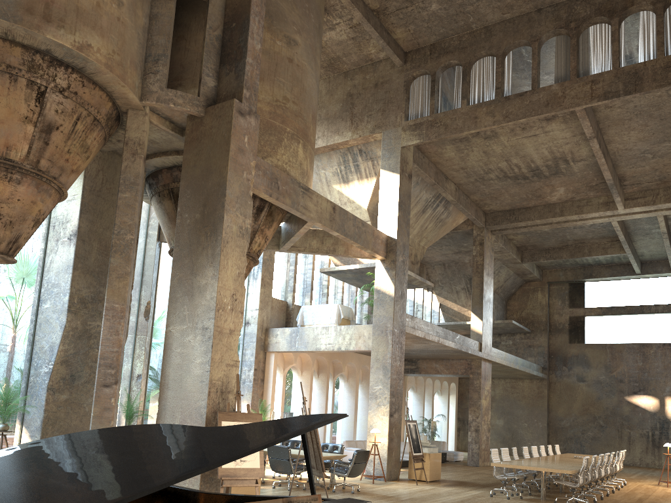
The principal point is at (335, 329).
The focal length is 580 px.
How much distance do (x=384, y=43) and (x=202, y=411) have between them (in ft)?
36.9

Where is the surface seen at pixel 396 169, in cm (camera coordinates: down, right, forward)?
(-428, 164, 1546)

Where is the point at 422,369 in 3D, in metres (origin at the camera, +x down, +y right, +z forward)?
(1.55, 3.33, 22.12)

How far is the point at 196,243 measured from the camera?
9.15 metres

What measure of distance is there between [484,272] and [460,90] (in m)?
7.88

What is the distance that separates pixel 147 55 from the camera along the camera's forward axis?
9318 millimetres

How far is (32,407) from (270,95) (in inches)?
299

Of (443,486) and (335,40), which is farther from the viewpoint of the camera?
(335,40)

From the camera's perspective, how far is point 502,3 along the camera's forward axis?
45.4 ft

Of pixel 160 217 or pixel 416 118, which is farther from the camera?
pixel 416 118

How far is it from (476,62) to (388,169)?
3.49 meters

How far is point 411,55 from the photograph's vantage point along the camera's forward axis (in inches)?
620

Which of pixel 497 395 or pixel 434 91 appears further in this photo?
pixel 497 395

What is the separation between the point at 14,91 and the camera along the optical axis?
26.3 ft

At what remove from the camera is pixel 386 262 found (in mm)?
15193

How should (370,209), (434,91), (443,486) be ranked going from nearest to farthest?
(443,486), (434,91), (370,209)

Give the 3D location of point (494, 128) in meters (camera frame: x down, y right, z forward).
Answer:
(-5.37, 4.23, 15.34)

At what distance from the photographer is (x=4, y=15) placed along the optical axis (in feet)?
24.3

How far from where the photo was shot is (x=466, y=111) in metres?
14.6

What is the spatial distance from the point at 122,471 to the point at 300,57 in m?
12.3

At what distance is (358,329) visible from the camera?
15807mm

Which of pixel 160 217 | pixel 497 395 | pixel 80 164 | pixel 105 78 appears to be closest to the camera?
pixel 105 78

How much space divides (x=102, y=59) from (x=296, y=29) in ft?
17.5
